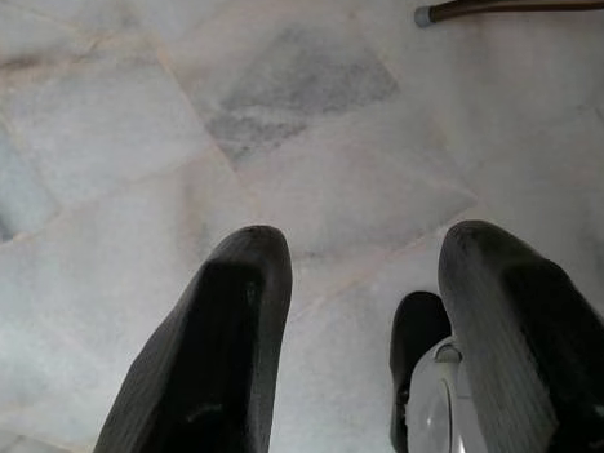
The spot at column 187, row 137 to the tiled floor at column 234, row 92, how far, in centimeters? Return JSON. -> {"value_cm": 9.2}
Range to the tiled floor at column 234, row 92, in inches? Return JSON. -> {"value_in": 29.4}
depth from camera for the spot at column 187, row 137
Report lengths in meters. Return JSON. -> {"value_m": 0.745}
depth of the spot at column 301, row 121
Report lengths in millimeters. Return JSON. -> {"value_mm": 728}
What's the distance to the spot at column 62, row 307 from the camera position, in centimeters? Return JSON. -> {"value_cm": 73.5}
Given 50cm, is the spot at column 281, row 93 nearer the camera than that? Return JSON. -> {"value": false}
